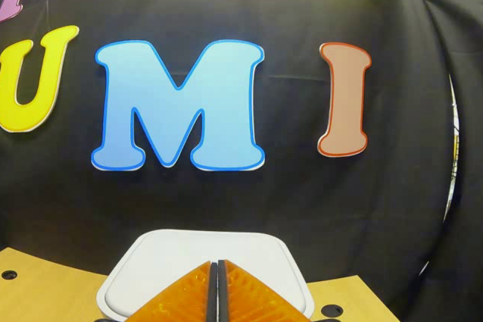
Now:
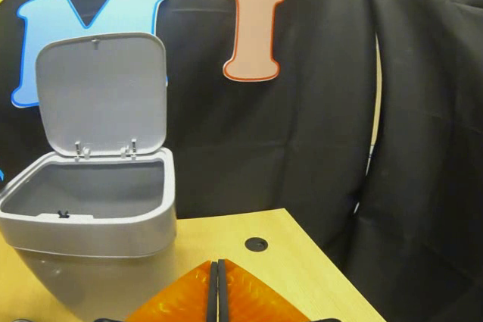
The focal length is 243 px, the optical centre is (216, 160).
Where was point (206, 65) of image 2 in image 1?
[300, 139]
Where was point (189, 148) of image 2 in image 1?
[275, 223]
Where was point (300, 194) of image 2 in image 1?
[376, 263]
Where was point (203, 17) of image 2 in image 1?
[298, 85]
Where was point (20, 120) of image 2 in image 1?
[97, 180]
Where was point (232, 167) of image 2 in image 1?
[316, 240]
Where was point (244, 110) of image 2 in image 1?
[335, 184]
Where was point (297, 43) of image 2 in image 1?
[383, 111]
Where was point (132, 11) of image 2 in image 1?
[227, 75]
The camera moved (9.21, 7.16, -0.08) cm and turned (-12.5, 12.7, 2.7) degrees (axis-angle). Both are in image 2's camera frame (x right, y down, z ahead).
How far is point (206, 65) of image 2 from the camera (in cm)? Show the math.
In image 1: (300, 139)
Lens distortion: too large to triangulate
Estimated depth ≈ 50.1 cm
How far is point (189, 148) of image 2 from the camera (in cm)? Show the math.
In image 1: (275, 223)
Lens distortion: too large to triangulate
Estimated depth ≈ 58.0 cm
